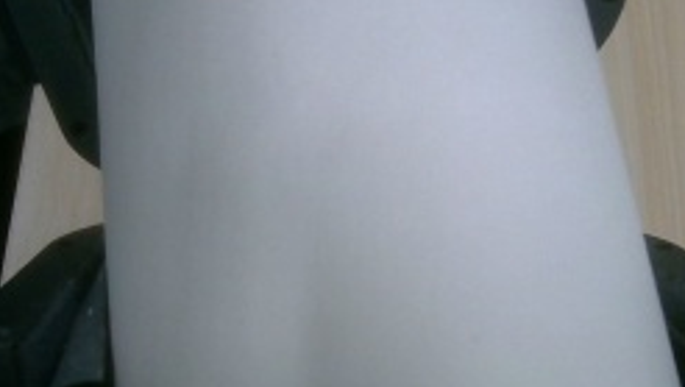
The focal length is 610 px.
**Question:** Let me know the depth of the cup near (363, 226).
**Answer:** About 5.4 cm.

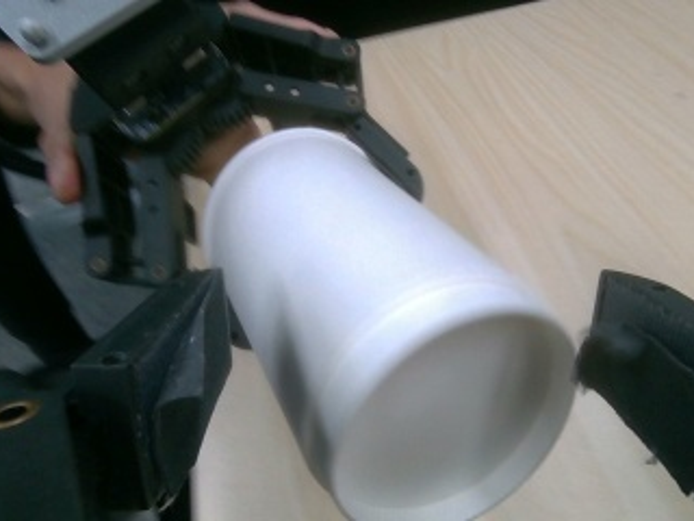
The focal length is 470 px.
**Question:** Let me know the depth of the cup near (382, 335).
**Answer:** About 9.1 cm.

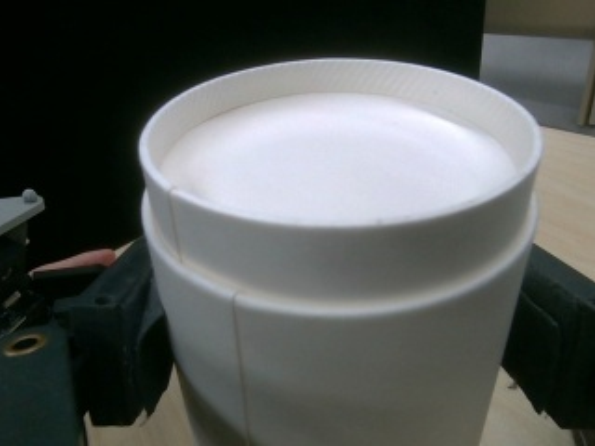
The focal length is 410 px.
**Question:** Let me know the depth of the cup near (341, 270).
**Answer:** About 4.8 cm.

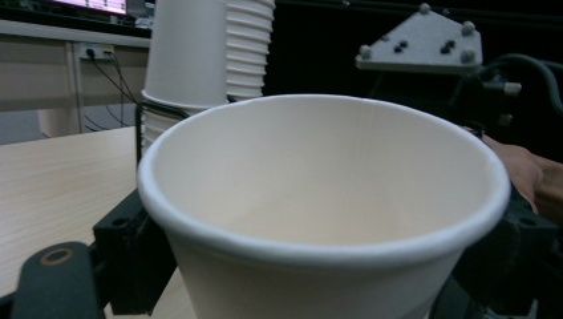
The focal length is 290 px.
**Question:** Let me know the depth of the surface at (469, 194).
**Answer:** About 6.7 cm.

